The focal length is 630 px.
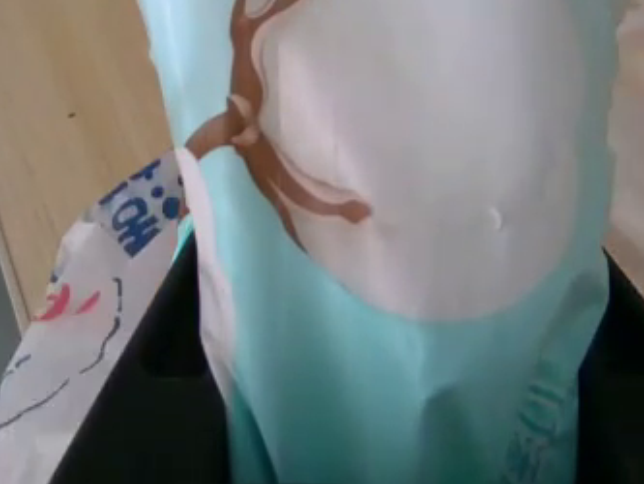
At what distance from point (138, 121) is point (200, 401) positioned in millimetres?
263

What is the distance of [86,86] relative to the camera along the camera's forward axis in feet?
1.099

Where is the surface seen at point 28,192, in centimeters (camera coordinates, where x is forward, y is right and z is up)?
(29.9, -13.8, 2.3)

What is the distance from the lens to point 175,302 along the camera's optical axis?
3.64 inches

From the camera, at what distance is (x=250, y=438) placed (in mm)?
77

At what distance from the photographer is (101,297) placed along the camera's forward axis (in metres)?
0.216

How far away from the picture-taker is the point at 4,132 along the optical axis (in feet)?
1.062

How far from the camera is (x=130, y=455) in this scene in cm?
7.1

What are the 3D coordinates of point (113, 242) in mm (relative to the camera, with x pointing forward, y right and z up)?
(233, -76, 0)

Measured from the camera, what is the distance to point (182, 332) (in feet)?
0.295

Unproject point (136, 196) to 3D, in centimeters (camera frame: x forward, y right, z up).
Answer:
(24.3, -7.1, 1.8)

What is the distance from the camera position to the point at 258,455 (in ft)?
0.251

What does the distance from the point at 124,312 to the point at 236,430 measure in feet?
0.464

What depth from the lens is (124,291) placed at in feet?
0.710

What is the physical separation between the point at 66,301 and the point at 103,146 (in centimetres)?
11.5
